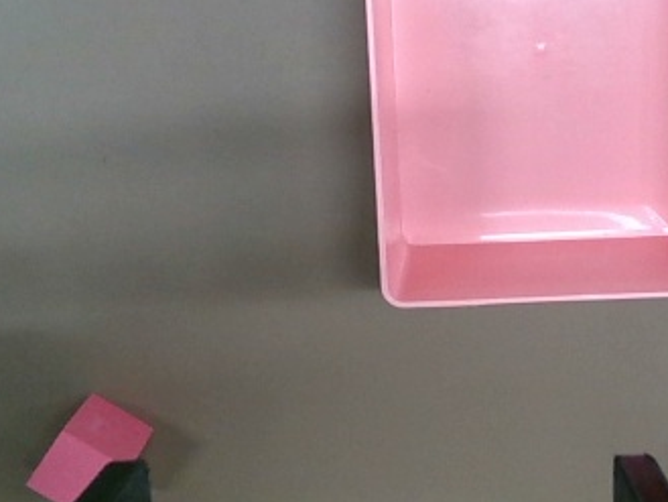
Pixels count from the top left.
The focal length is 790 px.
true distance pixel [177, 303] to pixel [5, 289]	14.0 centimeters
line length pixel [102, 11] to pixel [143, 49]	4.0 centimeters
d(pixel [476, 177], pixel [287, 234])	15.5 centimeters
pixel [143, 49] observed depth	59.6 centimeters
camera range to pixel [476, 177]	59.9 centimeters
